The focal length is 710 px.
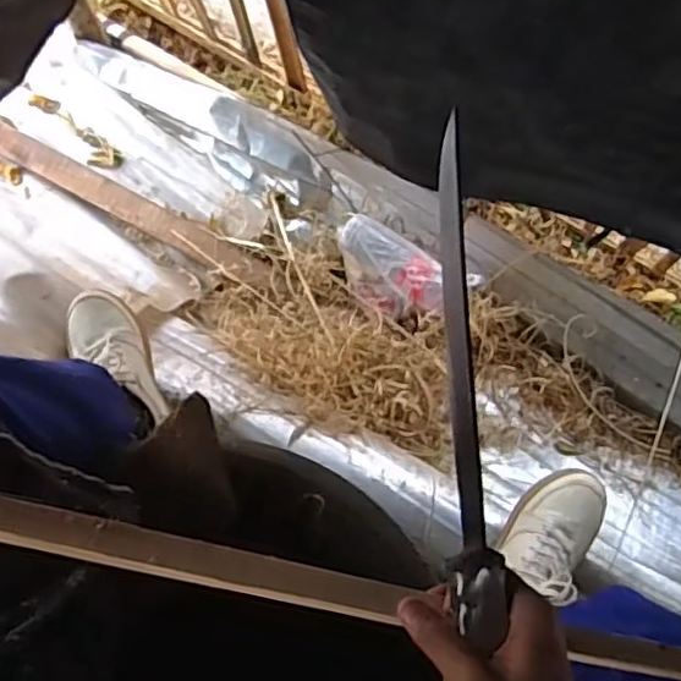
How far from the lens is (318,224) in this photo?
1.190 m

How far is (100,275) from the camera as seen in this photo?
44.94 inches

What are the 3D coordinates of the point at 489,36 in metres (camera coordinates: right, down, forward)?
(0.107, -0.218, 0.506)

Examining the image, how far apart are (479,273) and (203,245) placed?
45.0 cm

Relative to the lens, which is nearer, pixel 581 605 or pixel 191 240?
pixel 581 605

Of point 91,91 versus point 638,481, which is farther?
point 91,91

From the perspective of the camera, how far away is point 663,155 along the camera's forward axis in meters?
0.554

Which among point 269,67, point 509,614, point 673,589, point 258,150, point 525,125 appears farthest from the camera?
point 269,67

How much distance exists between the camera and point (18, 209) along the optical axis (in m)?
1.231

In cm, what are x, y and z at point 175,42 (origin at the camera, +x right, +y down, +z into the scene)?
(-31.9, -57.9, 140.5)

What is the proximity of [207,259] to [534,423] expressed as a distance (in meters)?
0.582

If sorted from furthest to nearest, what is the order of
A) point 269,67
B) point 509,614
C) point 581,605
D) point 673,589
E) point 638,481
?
1. point 269,67
2. point 638,481
3. point 673,589
4. point 581,605
5. point 509,614

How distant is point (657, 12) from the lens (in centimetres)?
44.5

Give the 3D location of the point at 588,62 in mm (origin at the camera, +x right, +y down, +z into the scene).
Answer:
(178, -199, 503)

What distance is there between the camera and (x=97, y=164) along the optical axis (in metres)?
1.273

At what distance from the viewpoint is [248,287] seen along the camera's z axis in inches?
44.14

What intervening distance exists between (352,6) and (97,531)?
1.316ft

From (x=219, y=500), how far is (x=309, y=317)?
1.495 feet

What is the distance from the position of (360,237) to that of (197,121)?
0.346 meters

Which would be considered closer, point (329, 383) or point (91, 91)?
point (329, 383)

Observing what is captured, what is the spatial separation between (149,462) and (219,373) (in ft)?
1.207

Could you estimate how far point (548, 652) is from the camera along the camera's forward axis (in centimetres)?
36.9

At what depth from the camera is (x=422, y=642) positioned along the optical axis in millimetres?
382
